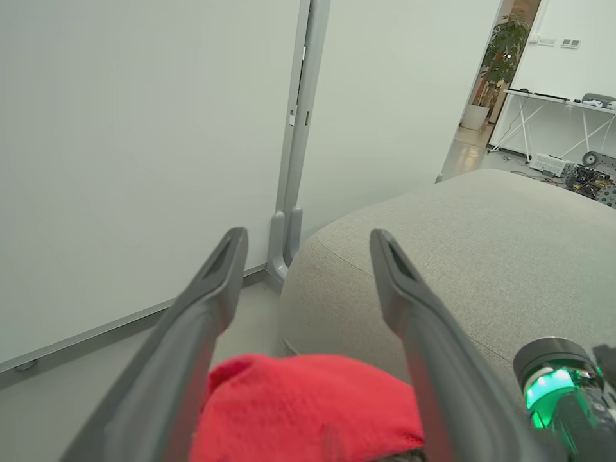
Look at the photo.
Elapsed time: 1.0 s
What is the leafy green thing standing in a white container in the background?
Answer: It is a potted plant.
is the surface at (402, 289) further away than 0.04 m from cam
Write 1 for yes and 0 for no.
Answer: 1
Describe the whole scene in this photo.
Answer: Two blurry grey gripper fingers reach into view above a bright red cloth, with a rounded, light grey upholstered piece of furniture beyond them. Large white panels stand on the left, and a dark cylinder with a glowing green light is at the lower right. In the background are a potted plant and a white table with equipment on and around it.
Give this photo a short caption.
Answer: Gripper over red cloth near grey upholstery
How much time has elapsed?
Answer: 1.0 s
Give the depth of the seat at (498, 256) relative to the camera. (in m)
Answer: 0.518 m
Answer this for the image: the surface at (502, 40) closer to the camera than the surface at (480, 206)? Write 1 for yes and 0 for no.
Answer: 0
